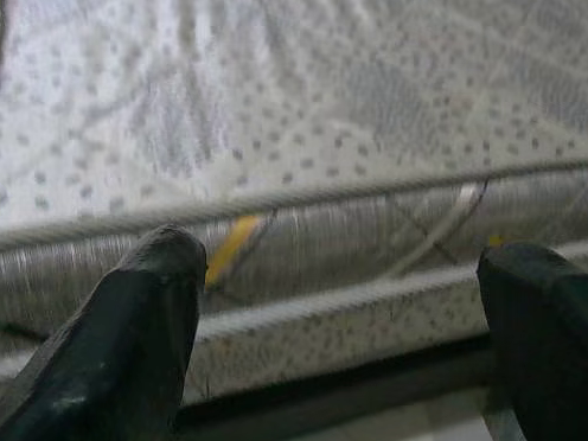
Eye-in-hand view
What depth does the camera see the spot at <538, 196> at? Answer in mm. 343 millimetres
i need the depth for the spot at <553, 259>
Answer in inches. 3.3 inches
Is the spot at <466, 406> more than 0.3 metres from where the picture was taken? yep
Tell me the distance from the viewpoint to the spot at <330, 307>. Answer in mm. 324 millimetres
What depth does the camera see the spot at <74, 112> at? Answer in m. 0.308 metres
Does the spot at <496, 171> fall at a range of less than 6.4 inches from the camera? nope
